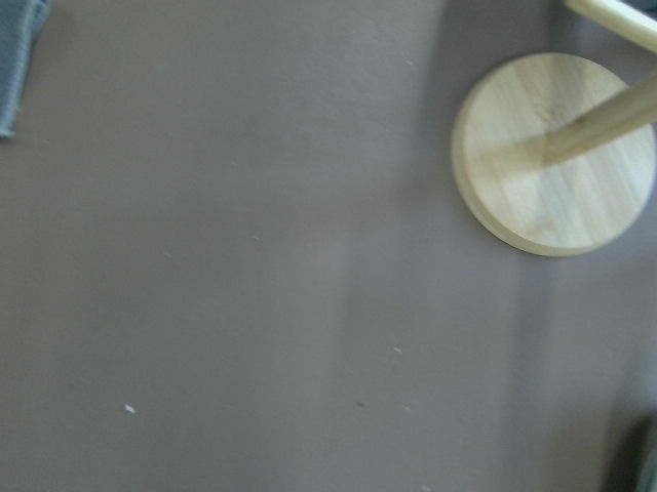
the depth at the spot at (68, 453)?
Along the camera's viewing axis, the spot at (68, 453) is 11.8 inches out.
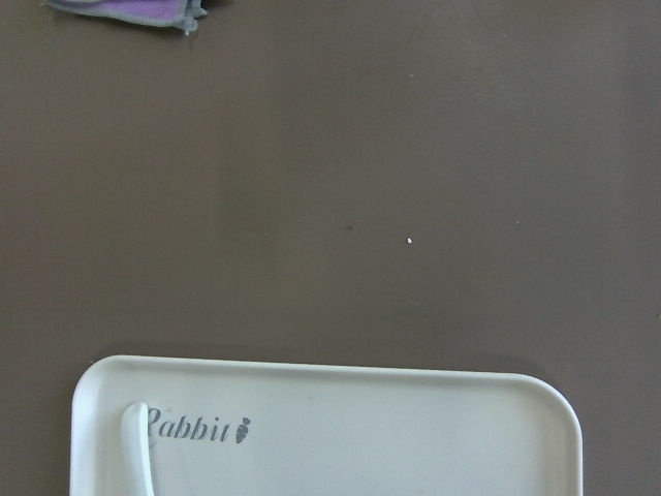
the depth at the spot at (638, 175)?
Along the camera's viewing axis, the spot at (638, 175) is 10.7 inches out.
